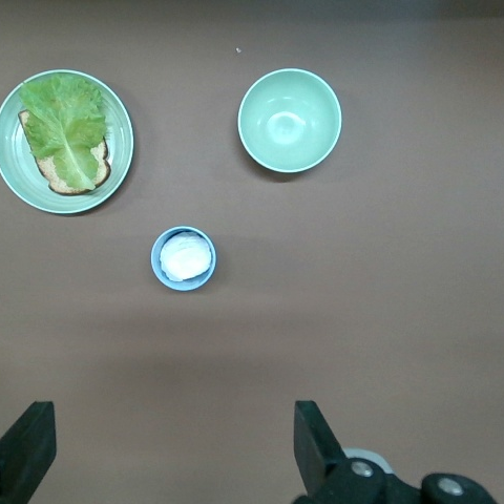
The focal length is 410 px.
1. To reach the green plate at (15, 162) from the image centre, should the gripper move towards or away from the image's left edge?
Towards.
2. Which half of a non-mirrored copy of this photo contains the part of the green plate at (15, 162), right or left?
Left.
